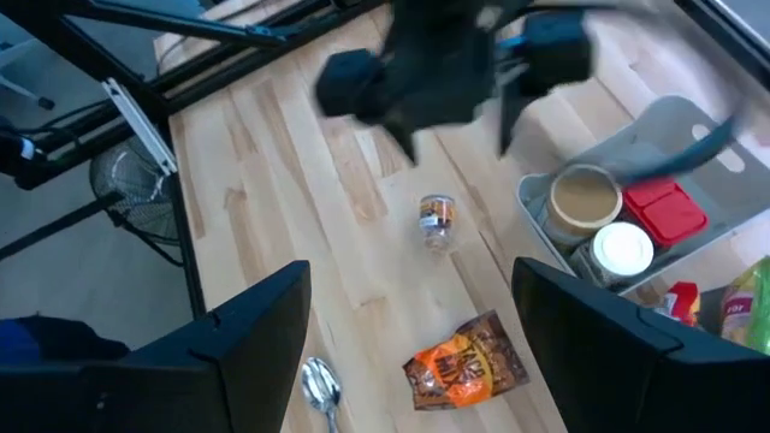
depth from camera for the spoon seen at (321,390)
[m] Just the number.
0.434
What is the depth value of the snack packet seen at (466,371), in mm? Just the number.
407
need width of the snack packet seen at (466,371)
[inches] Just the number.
2.6
